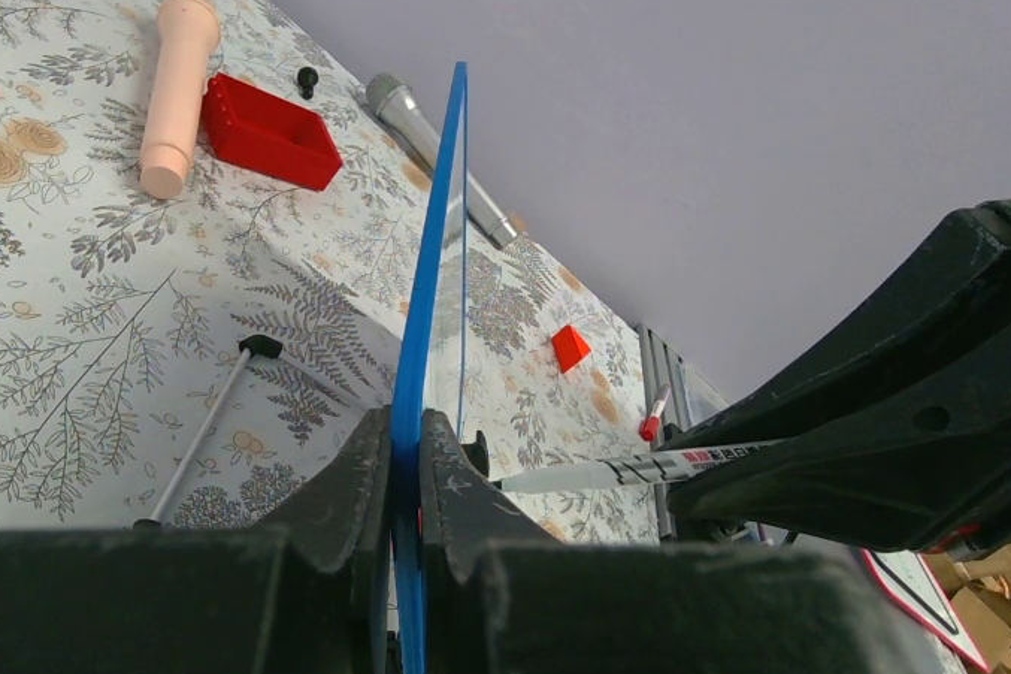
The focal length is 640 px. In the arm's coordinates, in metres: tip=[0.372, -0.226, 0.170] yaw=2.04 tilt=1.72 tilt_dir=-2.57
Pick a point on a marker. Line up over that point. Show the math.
Marker: pixel (653, 468)
Going straight down, the gripper lands at: (148, 669)
Offset right in the image ≈ 0.099 m
Offset up in the image ≈ 0.033 m
Image right, in the arm's axes = (cos(yaw), sin(yaw)) = (cos(2.04), sin(2.04)) = (-0.452, 0.892)
Image up, in the arm's axes = (-sin(yaw), cos(yaw)) = (-0.892, -0.452)
Move = offset right × image right + offset up × image up = 0.099 × (-0.452, 0.892) + 0.033 × (-0.892, -0.452) = (-0.074, 0.073) m
Goal = tip + move = (0.372, -0.226) + (-0.074, 0.073) = (0.298, -0.153) m
Length of the move = √((-0.074)² + 0.073²) = 0.104 m
Lined up already (within 0.02 m)? 0.104 ≥ 0.02, so no
